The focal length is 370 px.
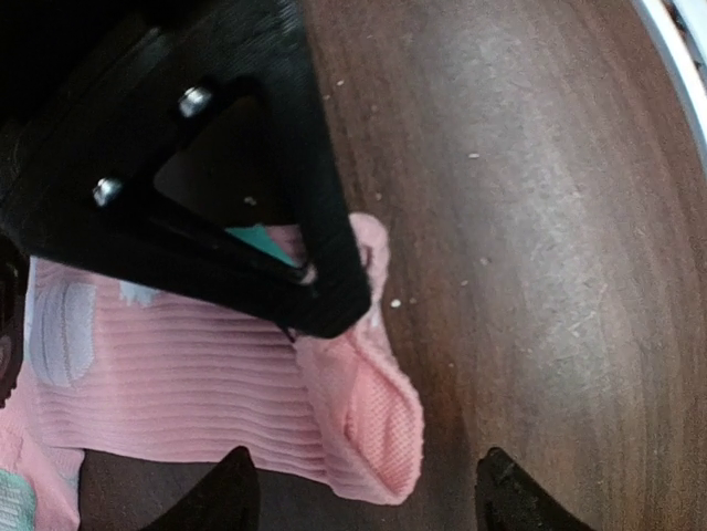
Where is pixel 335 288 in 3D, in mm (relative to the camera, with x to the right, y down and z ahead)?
(-6, 3, 85)

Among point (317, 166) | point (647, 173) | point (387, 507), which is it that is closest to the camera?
point (317, 166)

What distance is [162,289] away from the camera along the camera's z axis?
0.066 m

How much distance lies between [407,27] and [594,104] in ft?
0.218

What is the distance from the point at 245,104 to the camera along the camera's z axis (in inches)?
4.51

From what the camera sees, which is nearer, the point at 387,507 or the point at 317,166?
the point at 317,166

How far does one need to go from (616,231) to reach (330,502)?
13.5 centimetres

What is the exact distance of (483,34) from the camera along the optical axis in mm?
100

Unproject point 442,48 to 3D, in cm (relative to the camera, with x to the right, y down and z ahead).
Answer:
(2.6, -7.3, 10.3)

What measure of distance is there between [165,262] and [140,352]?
0.249 feet

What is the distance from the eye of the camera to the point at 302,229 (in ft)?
0.243

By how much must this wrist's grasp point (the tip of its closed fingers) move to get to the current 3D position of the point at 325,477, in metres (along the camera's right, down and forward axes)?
(-0.014, 0.015, 0.021)

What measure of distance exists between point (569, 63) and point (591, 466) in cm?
13.7

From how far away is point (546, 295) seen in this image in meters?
0.103

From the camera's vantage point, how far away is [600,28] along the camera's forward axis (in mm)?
92

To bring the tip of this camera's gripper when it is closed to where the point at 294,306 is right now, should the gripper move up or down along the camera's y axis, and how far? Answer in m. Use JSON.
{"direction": "up", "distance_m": 0.046}

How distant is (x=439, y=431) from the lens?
11.1 cm

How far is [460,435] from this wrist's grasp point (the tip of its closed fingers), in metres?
0.035

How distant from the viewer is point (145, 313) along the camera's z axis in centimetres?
11.7

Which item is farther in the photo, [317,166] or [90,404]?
[90,404]

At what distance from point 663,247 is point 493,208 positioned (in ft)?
0.202

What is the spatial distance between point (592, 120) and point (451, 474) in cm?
12.5

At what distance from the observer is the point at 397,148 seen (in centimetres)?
10.8

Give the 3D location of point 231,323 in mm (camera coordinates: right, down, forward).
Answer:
(-43, 15, 115)

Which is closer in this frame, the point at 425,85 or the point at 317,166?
the point at 317,166

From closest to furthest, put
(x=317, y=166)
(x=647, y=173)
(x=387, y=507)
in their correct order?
(x=317, y=166), (x=647, y=173), (x=387, y=507)

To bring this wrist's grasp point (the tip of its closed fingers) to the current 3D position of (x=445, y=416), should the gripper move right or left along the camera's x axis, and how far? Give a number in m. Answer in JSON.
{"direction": "right", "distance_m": 0.025}
